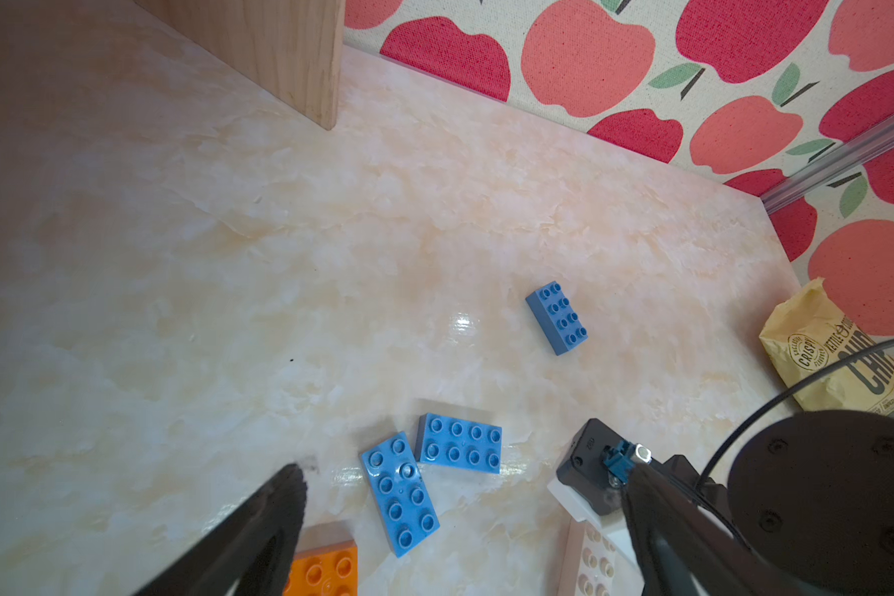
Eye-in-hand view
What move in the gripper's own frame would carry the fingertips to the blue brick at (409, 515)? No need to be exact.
left 4 cm, down 14 cm, forward 7 cm
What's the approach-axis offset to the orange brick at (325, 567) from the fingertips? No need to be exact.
approx. 4 cm
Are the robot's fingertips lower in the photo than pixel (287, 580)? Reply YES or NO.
NO
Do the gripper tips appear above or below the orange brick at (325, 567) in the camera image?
above
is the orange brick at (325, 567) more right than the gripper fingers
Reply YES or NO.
NO
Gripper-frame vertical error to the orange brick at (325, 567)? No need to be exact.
down 14 cm
